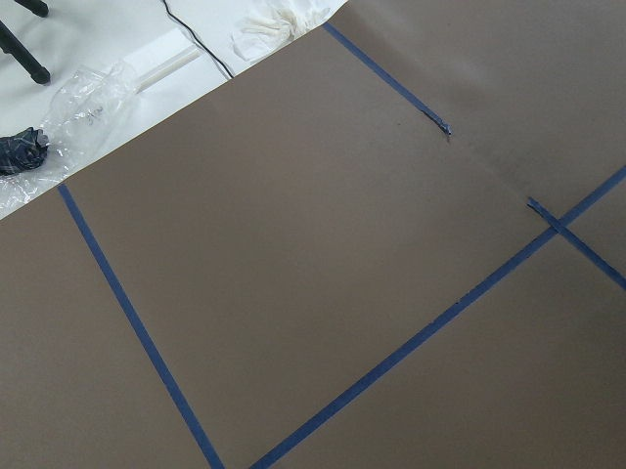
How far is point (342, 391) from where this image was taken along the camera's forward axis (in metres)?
0.41

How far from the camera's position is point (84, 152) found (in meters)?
0.67

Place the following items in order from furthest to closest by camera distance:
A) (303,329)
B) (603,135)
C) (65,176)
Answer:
(65,176), (603,135), (303,329)

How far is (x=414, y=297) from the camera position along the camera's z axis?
17.48 inches

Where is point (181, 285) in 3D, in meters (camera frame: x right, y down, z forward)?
(-0.137, 0.051, 0.472)

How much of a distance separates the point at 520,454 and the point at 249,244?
0.32 m

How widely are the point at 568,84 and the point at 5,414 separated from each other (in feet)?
2.29

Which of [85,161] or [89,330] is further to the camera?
[85,161]

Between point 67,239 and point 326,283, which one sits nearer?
point 326,283

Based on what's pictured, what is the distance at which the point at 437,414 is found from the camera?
39.8 centimetres

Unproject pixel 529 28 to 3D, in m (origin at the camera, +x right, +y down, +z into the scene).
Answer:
(0.274, -0.265, 0.575)

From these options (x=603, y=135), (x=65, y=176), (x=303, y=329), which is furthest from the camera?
(x=65, y=176)

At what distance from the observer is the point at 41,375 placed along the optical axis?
0.45 m

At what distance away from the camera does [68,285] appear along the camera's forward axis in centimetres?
48.4

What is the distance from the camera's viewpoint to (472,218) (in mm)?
473

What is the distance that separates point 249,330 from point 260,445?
0.339 feet

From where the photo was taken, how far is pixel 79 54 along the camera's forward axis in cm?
77.7

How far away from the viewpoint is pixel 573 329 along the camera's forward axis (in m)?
0.42

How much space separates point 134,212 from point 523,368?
0.43 meters

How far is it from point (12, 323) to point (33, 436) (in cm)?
12.0

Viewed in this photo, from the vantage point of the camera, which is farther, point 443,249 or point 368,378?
point 443,249

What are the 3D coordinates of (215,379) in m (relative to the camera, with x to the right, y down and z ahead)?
(-0.092, 0.134, 0.429)

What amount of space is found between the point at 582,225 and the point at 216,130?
418 mm
